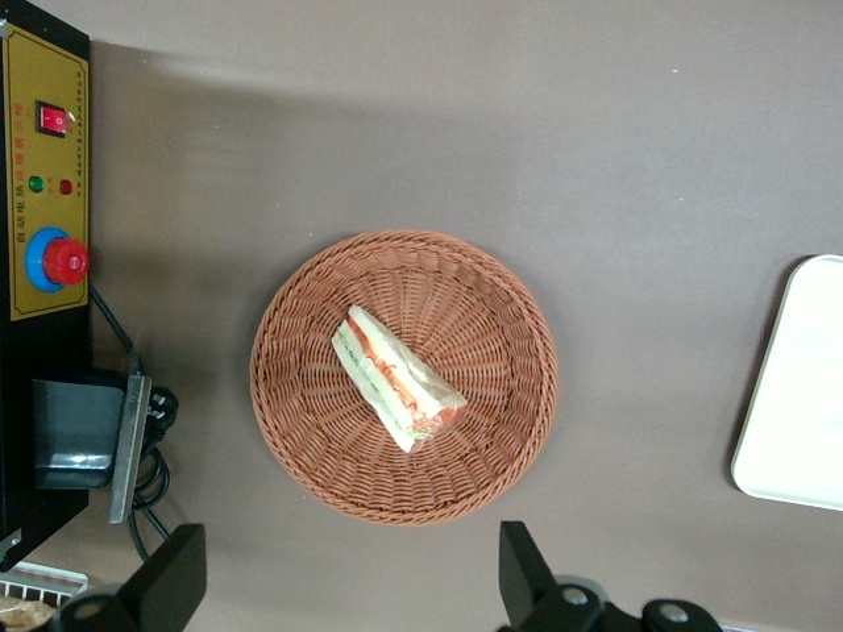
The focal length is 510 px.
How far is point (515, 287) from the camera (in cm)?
47.0
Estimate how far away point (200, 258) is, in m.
0.522
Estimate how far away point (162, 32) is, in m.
0.485
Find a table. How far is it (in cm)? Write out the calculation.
Pixel: (527, 119)
Edges: (120, 316), (771, 316)
Size in pixels = 771 - 120 = 651 px
True size ≈ 67.7 cm
Depth = focal length × true size / size in pixels = 510 × 67.7 / 651 = 53.0 cm
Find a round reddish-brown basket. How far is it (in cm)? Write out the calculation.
Pixel: (303, 435)
Edges: (250, 377), (557, 377)
Size in pixels = 557 - 250 = 307 px
True size ≈ 29.2 cm
Depth = focal length × true size / size in pixels = 510 × 29.2 / 307 = 48.5 cm
